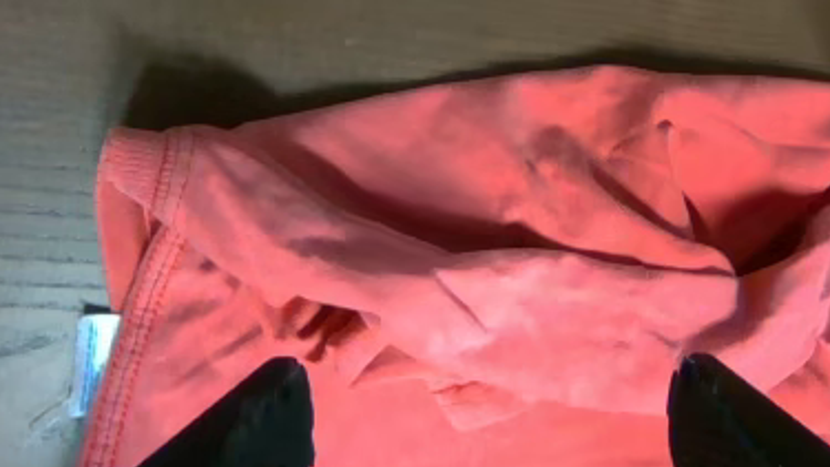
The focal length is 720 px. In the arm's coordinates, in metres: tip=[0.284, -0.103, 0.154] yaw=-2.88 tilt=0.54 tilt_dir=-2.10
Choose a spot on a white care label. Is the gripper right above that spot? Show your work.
White care label: at (96, 333)
Going straight down, the gripper lands at: (329, 227)
Gap right in the picture ~ -0.064 m
Gap up in the picture ~ -0.040 m
Picture right, in the arm's axes = (cos(yaw), sin(yaw)) = (cos(-2.88), sin(-2.88)) = (-0.966, -0.259)
Picture up, in the arm's axes = (-sin(yaw), cos(yaw)) = (0.259, -0.966)
Move = gap right * picture right + gap up * picture up = -0.064 * (-0.966, -0.259) + (-0.040) * (0.259, -0.966) = (0.051, 0.055) m
New position = tip + move = (0.284, -0.103) + (0.051, 0.055) = (0.335, -0.048) m
Length of the move = sqrt(0.051**2 + 0.055**2) = 0.075 m
Lined up (within 0.02 m)? 0.075 >= 0.02, so no
